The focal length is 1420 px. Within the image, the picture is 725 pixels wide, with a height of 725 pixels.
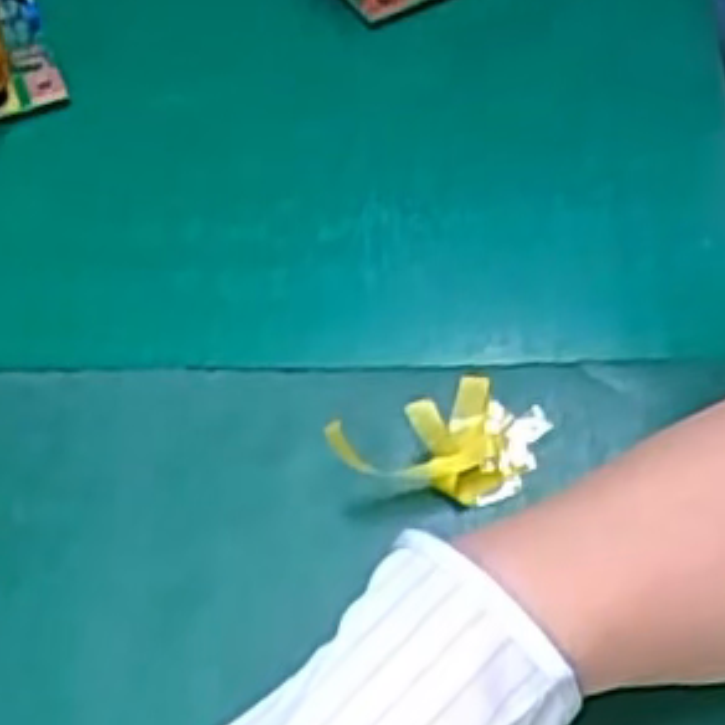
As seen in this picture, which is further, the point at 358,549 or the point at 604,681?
the point at 358,549

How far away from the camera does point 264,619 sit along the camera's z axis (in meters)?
0.459

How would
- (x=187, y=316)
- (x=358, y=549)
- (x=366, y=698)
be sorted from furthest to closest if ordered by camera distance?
1. (x=187, y=316)
2. (x=358, y=549)
3. (x=366, y=698)

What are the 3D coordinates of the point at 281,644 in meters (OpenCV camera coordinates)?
(-0.026, 0.089, 0.454)

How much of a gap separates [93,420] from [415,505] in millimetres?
122

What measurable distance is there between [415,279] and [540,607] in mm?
205

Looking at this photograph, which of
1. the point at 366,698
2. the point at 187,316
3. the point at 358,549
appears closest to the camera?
the point at 366,698

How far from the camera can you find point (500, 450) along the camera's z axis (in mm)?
480

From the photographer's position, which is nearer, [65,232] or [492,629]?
[492,629]

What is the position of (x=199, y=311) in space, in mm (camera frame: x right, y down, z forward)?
(-62, -20, 541)

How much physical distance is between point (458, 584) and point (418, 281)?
0.203 m

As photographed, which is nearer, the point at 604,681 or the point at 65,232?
the point at 604,681

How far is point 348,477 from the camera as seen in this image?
48.5cm

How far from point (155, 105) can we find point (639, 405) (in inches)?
9.95

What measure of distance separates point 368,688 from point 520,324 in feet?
0.660

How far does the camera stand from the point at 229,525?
1.574ft

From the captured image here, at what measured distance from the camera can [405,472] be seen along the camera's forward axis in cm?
47.8

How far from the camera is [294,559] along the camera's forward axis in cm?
47.2

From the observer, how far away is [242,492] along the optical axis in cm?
48.6

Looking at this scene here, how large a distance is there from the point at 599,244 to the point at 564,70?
0.360ft

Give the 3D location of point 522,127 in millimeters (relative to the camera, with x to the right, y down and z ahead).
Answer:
(66, -97, 584)

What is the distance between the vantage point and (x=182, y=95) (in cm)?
61.7

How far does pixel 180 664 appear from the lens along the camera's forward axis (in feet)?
1.481
